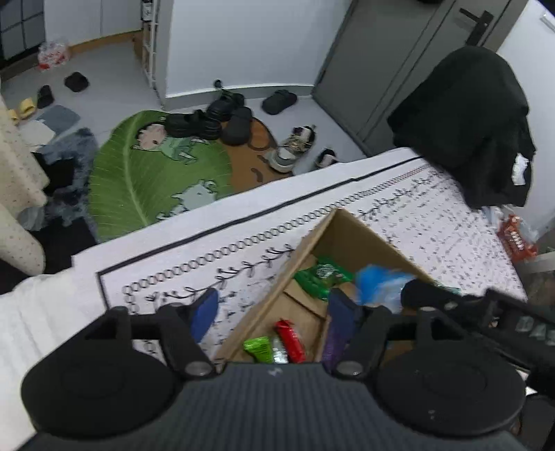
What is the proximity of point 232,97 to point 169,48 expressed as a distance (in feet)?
1.32

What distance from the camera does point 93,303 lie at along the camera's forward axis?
230mm

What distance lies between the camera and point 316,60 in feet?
4.11

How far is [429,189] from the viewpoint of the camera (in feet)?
1.62

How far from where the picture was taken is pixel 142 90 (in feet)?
3.64

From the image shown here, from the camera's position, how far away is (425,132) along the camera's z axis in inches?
20.79

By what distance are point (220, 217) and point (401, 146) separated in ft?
1.86

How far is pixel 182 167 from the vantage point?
3.021ft

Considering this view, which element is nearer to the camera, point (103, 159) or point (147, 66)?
point (103, 159)

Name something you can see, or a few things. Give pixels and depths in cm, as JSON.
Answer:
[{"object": "black coat", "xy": [468, 128], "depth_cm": 43.0}, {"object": "red packet", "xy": [290, 340], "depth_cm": 25.0}, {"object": "open cardboard box", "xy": [350, 222], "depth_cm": 27.8}, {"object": "green leaf rug", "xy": [146, 180], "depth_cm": 84.8}, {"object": "green packet", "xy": [260, 349], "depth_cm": 24.6}]

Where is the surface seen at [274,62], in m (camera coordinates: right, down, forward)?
(0.000, -0.891, 1.155)

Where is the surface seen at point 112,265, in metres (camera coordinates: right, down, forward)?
(-0.190, 0.040, 0.258)

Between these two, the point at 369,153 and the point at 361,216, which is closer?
the point at 361,216

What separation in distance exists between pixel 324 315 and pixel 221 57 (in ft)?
3.88

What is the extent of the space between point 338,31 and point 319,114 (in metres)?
0.54

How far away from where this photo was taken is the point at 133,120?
980mm

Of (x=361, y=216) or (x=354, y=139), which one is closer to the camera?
(x=361, y=216)

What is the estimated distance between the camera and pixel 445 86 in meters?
0.48
